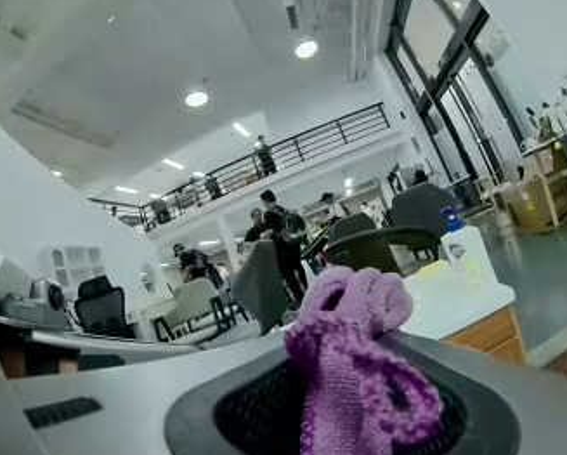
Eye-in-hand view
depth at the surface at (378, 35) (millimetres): 4643
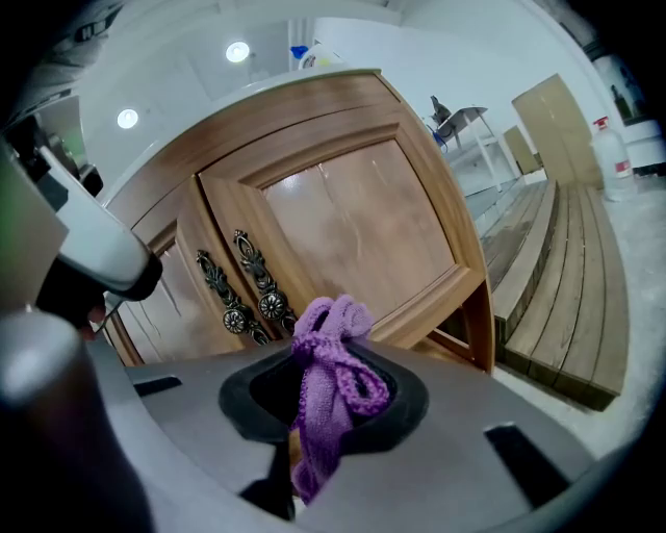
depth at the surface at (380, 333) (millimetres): 157
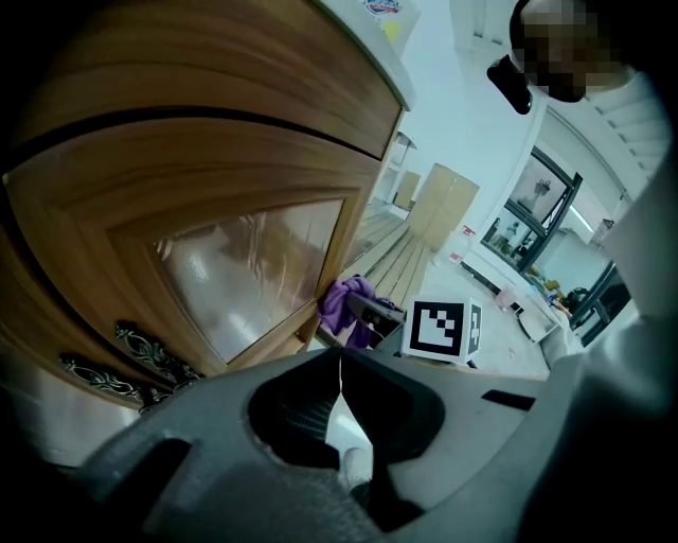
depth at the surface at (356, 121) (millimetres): 103
